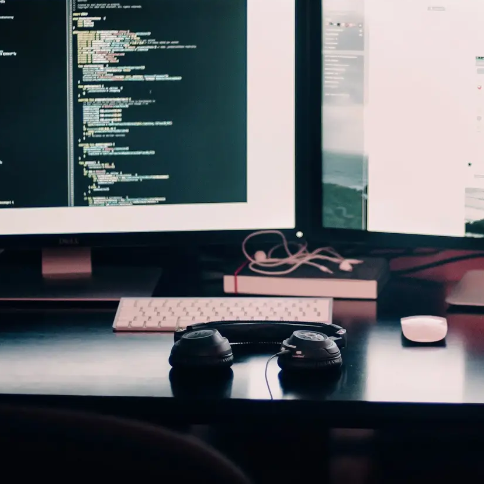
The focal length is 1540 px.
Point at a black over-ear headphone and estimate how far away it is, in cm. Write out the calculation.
Pixel: (287, 335)
Opposite edges: (173, 346), (346, 341)
Size in pixels = sqrt((346 - 173)**2 + (346 - 341)**2) = 173 px
Physical size ~ 19.5 cm
Depth = focal length * physical size / size in pixels = 1540 * 19.5 / 173 = 173.6 cm
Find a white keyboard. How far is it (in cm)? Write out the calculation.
Pixel: (215, 311)
Opposite edges: (114, 318), (329, 307)
Size in pixels = sqrt((329 - 114)**2 + (318 - 307)**2) = 215 px
Physical size ~ 26.6 cm
Depth = focal length * physical size / size in pixels = 1540 * 26.6 / 215 = 190.5 cm
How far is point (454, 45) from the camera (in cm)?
193.8
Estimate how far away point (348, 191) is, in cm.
200.4
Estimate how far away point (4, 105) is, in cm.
198.0
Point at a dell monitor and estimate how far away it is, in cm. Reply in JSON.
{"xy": [62, 106], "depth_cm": 198.3}
